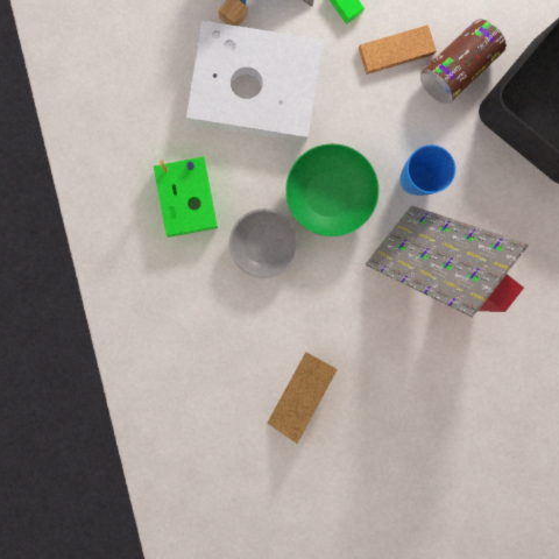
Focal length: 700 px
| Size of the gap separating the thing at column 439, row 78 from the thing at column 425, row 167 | 8.9 cm |
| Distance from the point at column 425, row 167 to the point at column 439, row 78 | 13.5 cm |
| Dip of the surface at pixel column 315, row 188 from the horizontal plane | 0° |
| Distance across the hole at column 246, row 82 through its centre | 5.0 cm |
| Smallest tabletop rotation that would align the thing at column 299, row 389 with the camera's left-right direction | 61° |
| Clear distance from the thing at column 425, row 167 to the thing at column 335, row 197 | 3.7 cm |
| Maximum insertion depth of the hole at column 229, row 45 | 0.5 cm |
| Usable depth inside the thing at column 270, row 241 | 2.8 cm |
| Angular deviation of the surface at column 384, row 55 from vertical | 90° |
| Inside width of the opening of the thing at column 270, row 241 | 10.0 cm |
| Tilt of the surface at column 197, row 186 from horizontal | 0° |
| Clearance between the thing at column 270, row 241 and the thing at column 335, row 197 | 0.9 cm |
